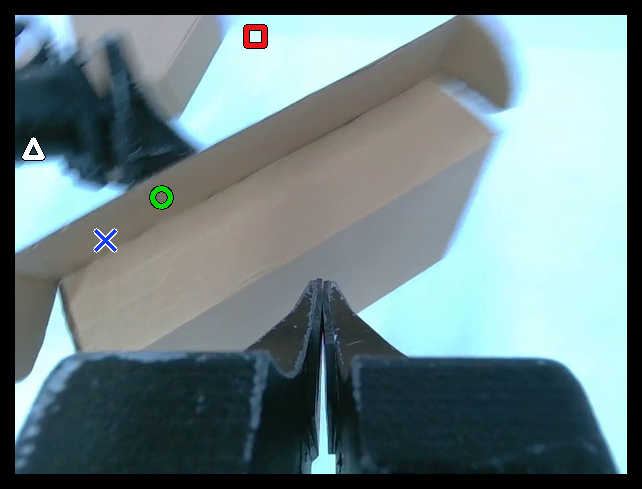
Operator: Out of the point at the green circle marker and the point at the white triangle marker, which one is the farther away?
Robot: the point at the white triangle marker
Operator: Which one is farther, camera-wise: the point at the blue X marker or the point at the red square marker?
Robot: the point at the red square marker
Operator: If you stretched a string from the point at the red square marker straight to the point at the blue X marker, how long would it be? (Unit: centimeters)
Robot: 54.5 cm
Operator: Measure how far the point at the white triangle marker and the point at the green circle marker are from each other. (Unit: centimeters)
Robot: 13.0 cm
